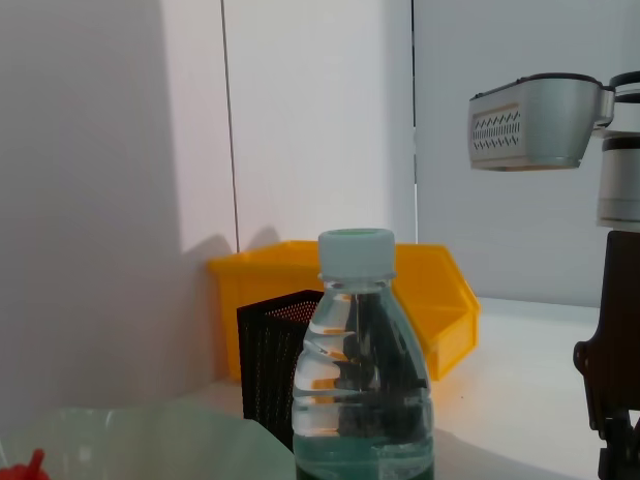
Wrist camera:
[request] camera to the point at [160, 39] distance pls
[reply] Approximately 54.5 centimeters.
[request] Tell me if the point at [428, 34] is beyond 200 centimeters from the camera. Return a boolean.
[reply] False
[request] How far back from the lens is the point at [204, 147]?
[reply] Approximately 59.3 centimeters.
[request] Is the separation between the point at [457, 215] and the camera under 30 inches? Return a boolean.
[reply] False
